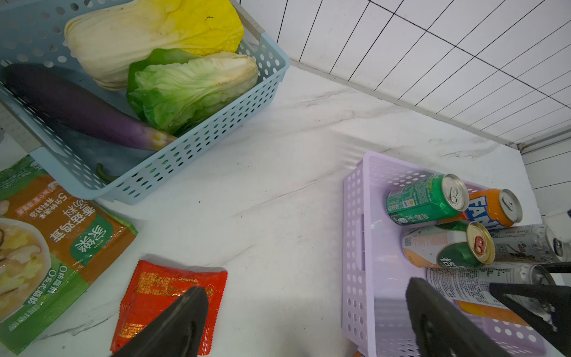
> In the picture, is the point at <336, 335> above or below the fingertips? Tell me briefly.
The point at <336, 335> appears below the fingertips in the picture.
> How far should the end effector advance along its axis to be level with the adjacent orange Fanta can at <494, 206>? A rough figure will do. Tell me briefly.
Something like 21 cm.
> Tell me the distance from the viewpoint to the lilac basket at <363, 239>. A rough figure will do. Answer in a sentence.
The lilac basket at <363, 239> sits about 26 cm away.
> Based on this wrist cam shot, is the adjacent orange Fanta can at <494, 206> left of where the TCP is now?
no
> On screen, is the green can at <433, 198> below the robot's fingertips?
No.
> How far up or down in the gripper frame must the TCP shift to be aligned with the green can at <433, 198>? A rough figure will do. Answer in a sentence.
The gripper's vertical error to the green can at <433, 198>, expressed in its own frame, is 7 cm down.
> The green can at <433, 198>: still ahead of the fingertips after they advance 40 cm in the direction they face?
no
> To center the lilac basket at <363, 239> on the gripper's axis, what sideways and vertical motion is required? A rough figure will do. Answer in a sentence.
To center the lilac basket at <363, 239> on the tool axis, the gripper moves 9 cm to the right and 10 cm down.
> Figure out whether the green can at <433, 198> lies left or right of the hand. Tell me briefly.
Right, that's it.
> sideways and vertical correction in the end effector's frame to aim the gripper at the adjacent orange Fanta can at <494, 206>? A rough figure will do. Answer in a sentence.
Aligning the claw with the adjacent orange Fanta can at <494, 206> in the tool frame takes 32 cm to the right and 9 cm down.
